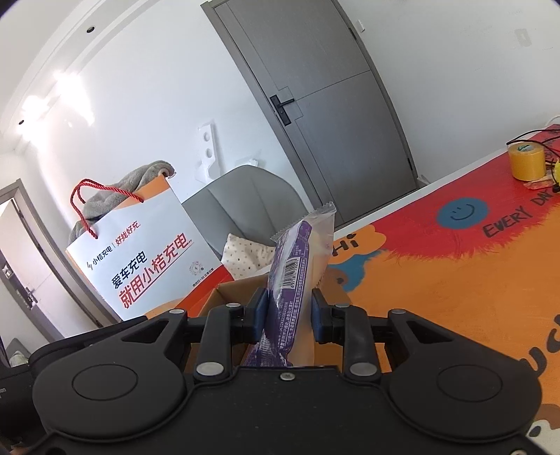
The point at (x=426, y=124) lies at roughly 131 centimetres from the camera.
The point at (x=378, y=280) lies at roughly 34 centimetres from the camera.
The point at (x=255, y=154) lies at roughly 178 centimetres from the camera.
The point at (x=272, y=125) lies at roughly 170 centimetres from the camera.
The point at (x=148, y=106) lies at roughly 158 centimetres from the camera.
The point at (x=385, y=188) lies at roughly 191 centimetres from the camera.
